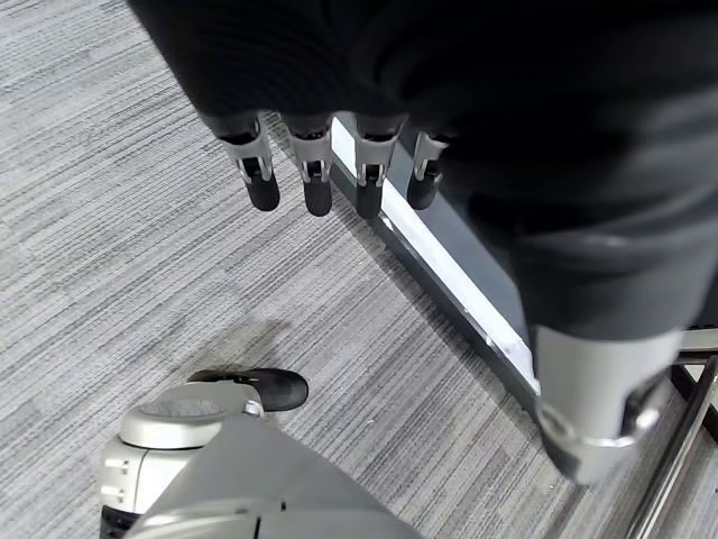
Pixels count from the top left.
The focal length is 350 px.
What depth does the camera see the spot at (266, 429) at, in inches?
about 10.0in
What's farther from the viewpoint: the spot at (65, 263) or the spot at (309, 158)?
the spot at (65, 263)
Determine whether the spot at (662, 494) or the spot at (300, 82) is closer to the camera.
the spot at (300, 82)
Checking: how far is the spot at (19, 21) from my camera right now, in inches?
about 22.5in
